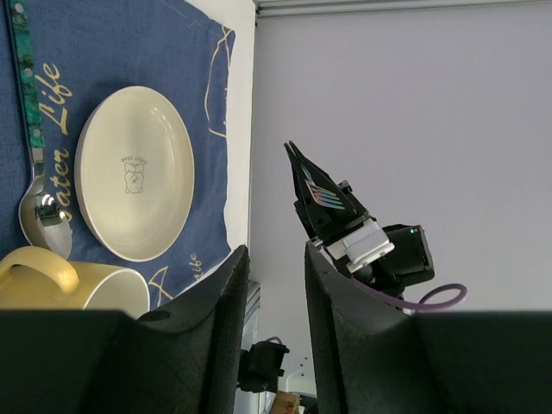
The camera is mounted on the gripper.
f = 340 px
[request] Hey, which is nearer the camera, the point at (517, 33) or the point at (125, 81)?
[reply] point at (125, 81)
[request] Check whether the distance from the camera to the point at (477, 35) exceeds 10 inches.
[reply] yes
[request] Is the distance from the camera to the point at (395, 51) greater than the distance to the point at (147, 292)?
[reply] yes
